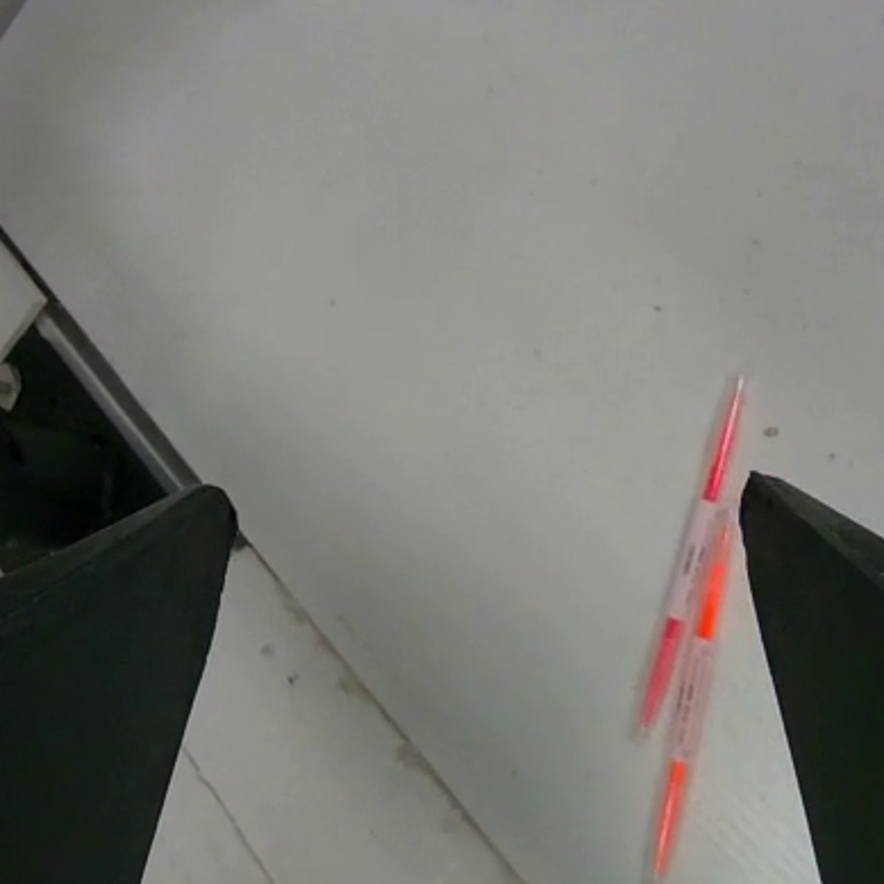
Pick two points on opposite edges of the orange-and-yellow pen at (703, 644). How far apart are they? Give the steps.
Physical size ≈ 14.7 cm
Edge pixels: (656, 883), (730, 513)
Apparent size = √((730 - 656)² + (883 - 513)²) = 377 px
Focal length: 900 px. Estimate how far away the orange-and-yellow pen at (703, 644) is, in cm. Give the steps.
Distance from the camera = focal length · physical size / apparent size = 900 · 14.7 / 377 = 35.1 cm
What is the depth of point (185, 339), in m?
0.478
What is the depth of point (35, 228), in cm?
53.6
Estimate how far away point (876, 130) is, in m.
0.356
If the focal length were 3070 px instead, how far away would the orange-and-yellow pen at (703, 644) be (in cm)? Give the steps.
Distance from the camera = focal length · physical size / apparent size = 3070 · 14.7 / 377 = 119.7 cm
